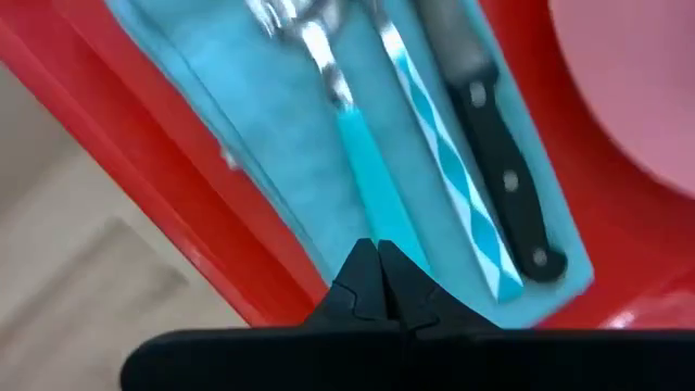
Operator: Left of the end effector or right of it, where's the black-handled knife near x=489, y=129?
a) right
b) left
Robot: a) right
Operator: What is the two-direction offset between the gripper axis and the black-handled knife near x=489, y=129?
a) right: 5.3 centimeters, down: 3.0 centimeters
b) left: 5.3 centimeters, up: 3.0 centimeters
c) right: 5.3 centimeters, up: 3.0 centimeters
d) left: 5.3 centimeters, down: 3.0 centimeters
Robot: c) right: 5.3 centimeters, up: 3.0 centimeters
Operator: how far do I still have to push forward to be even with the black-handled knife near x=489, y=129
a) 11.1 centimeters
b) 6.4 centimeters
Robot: b) 6.4 centimeters
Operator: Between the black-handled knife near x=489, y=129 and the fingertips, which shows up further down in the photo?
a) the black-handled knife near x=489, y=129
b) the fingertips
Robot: b) the fingertips
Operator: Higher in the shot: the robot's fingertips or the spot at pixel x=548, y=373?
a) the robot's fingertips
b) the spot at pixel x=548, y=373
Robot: a) the robot's fingertips
